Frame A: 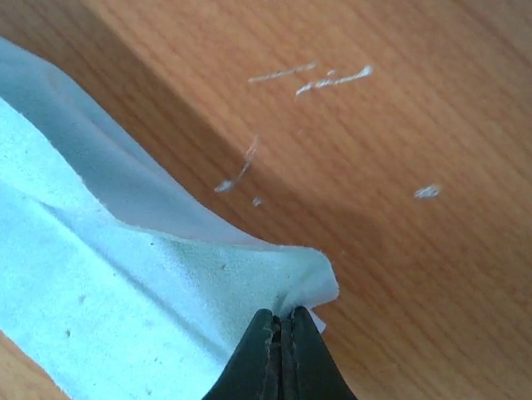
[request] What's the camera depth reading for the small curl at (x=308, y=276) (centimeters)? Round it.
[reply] 10
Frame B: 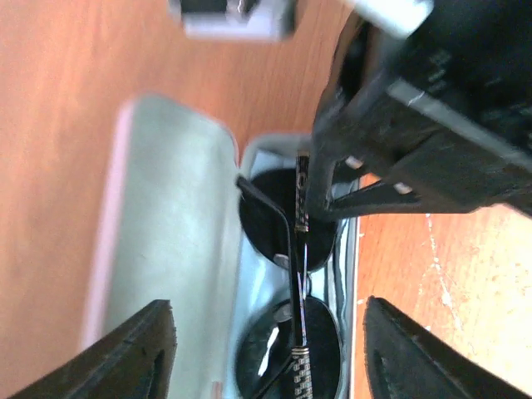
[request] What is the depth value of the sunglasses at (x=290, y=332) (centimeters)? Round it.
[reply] 17
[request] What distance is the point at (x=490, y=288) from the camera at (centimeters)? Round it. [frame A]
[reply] 10
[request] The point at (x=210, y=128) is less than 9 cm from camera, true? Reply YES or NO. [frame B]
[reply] NO
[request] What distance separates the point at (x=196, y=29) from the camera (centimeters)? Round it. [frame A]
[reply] 11
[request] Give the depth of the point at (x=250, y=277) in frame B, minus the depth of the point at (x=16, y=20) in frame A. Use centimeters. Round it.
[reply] 6
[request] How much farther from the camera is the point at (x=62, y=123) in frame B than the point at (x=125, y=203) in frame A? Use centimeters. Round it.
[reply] 13
